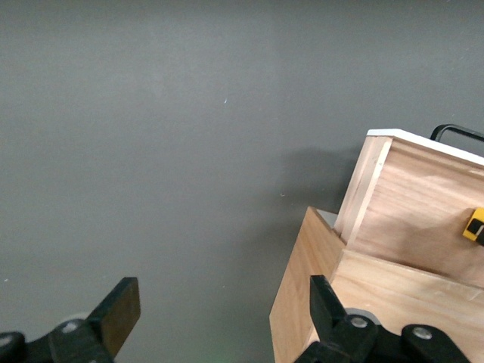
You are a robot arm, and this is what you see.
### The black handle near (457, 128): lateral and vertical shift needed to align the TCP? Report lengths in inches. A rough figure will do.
right by 12 in; up by 5 in

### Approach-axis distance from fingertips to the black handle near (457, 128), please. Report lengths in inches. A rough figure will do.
10 in

